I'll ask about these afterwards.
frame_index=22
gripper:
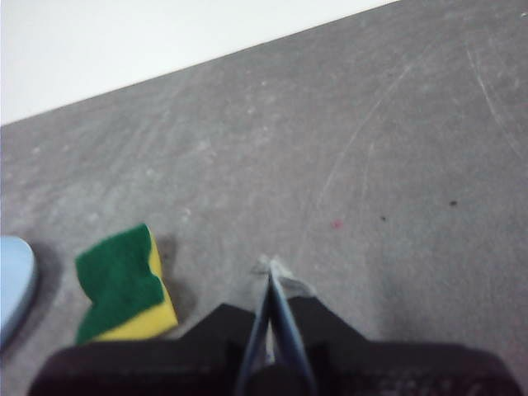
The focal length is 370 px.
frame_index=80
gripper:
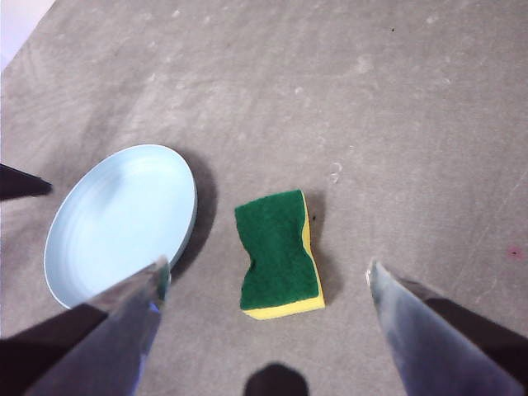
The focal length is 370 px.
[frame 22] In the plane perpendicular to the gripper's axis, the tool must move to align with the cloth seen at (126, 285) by 0.11 m left and 0.09 m down.
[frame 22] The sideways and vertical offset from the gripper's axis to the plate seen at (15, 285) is 0.25 m left and 0.14 m down.
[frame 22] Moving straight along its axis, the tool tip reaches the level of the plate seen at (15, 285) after 0.19 m.
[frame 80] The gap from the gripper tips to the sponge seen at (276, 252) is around 0.17 m.
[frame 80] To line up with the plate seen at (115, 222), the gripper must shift left.
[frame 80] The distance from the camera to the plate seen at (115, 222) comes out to 0.44 m.
